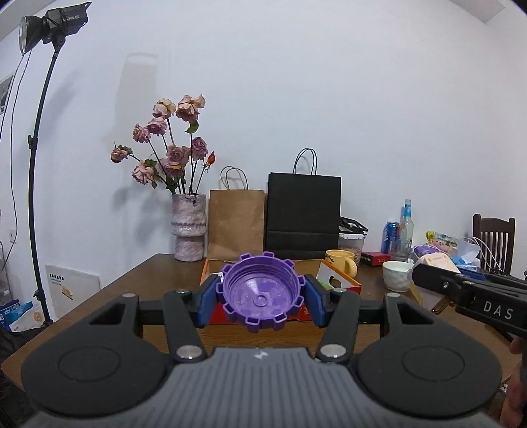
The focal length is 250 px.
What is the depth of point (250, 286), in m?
0.146
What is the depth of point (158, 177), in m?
0.780
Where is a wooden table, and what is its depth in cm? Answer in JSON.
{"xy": [131, 283], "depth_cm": 59.4}
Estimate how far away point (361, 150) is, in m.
0.915
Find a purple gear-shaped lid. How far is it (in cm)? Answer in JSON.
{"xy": [262, 291], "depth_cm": 14.5}
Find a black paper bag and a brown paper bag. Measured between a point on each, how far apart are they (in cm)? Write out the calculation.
Black paper bag: at (303, 217), depth ≈ 83.0 cm
Brown paper bag: at (236, 224), depth ≈ 87.4 cm
Gap across the image ≈ 23.0 cm
Depth gap = 87.4 - 83.0 = 4.4 cm
Total distance = sqrt(gap across the image^2 + depth gap^2) = sqrt(23.0^2 + 4.4^2) = 23.4 cm
